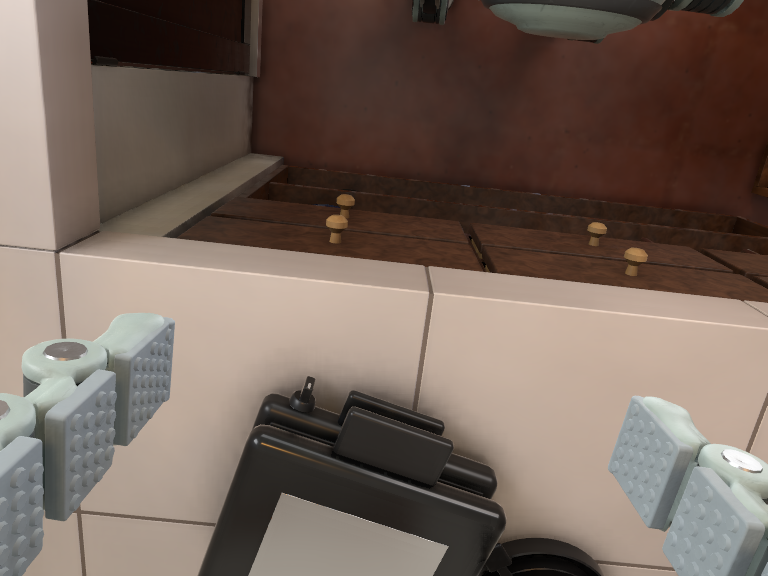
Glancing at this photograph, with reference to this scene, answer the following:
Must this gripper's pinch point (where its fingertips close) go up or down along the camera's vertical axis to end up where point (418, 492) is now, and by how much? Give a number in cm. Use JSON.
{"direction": "down", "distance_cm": 15.4}

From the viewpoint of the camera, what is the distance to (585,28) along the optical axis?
0.69 m

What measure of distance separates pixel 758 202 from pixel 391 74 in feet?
3.13

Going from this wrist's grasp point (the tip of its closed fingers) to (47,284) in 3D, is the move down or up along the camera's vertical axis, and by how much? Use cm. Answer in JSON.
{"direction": "up", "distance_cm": 3.1}

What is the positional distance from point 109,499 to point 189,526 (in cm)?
9.1

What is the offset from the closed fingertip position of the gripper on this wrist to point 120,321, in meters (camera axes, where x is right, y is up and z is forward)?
(-0.065, 0.020, -0.015)

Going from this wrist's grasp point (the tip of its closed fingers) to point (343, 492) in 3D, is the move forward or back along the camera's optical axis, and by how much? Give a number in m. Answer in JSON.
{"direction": "forward", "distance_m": 0.354}

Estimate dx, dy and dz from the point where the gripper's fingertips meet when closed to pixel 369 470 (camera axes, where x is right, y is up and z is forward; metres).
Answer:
(-0.017, -0.134, 0.357)

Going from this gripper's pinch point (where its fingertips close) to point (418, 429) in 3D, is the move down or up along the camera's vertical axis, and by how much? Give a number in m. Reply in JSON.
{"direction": "down", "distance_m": 0.098}

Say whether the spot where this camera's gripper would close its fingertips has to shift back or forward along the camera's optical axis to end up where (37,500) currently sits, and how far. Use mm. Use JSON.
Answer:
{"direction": "back", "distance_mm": 57}

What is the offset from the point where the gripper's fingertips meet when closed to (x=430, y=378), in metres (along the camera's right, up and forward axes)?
(0.042, -0.063, 0.422)

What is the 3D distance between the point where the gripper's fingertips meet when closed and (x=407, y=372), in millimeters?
424

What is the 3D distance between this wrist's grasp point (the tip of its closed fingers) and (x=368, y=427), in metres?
0.36

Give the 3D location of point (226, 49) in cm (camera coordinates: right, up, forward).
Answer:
(-30.1, 45.6, 108.9)

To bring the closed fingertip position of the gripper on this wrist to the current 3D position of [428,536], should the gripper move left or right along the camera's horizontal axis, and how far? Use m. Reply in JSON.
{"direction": "right", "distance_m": 0.036}

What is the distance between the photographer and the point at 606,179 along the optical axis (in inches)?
54.84

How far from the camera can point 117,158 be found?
0.69 meters

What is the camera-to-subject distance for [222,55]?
1.07 metres

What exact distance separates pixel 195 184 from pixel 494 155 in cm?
73.7

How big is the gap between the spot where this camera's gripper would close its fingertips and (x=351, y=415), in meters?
0.36
